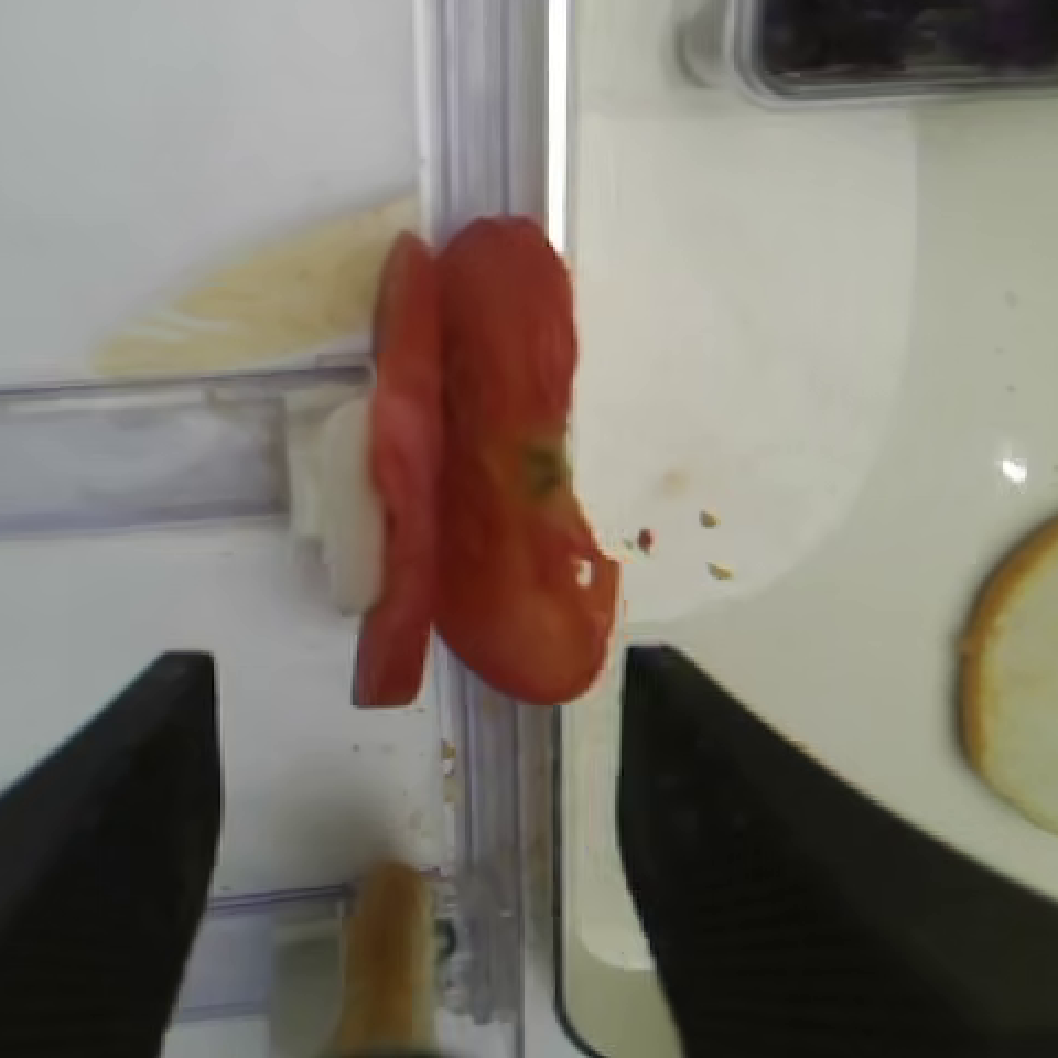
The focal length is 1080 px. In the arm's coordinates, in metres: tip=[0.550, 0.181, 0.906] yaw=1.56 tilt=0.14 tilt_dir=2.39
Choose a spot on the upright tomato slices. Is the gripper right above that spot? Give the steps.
Upright tomato slices: at (483, 527)
Where the gripper would land: (376, 524)
Offset right in the picture: about 0.020 m
Offset up in the picture: about -0.003 m
Picture right, in the arm's axes = (cos(yaw), sin(yaw)) = (cos(1.56), sin(1.56)) = (0.011, 1.000)
Picture up, in the arm's axes = (-sin(yaw), cos(yaw)) = (-1.000, 0.011)
Move = offset right * picture right + offset up * picture up = 0.020 * (0.011, 1.000) + (-0.003) * (-1.000, 0.011) = (0.003, 0.020) m
New position = tip + move = (0.550, 0.181) + (0.003, 0.020) = (0.553, 0.201) m
Distance to move = sqrt(0.003^2 + 0.020^2) = 0.02022 m
Lined up (within 0.02 m)? 0.02022 >= 0.02, so no
